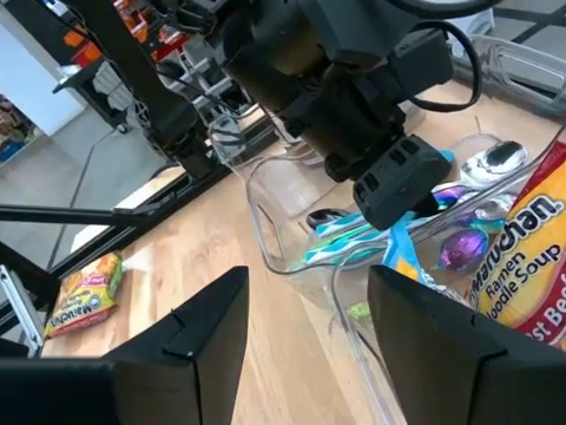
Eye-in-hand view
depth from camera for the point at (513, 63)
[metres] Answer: 0.323
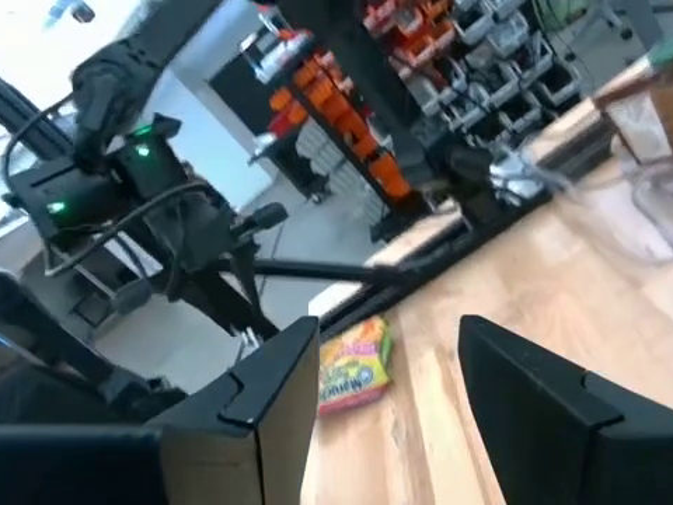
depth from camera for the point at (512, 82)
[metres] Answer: 2.033
